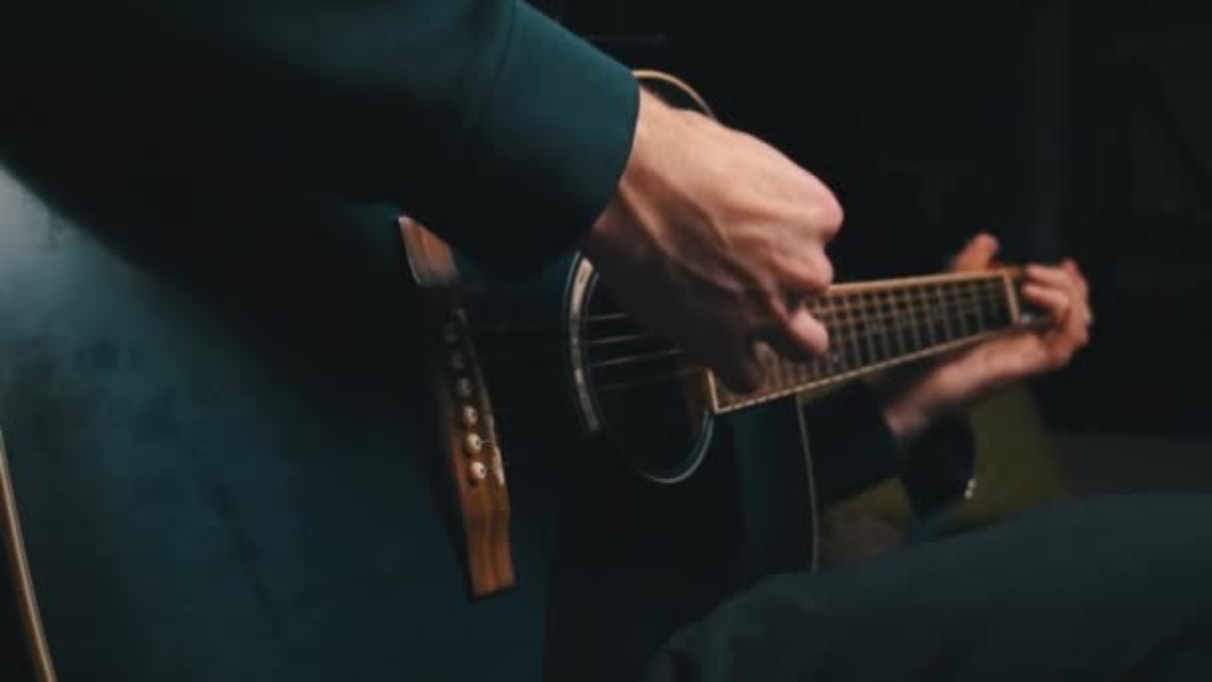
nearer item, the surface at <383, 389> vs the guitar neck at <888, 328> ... The surface at <383, 389>
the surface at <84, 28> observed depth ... 926 mm
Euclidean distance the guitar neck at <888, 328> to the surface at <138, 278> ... 631 mm
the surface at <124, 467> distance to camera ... 944 mm
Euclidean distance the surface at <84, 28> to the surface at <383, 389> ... 243 mm
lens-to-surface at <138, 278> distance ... 961 mm
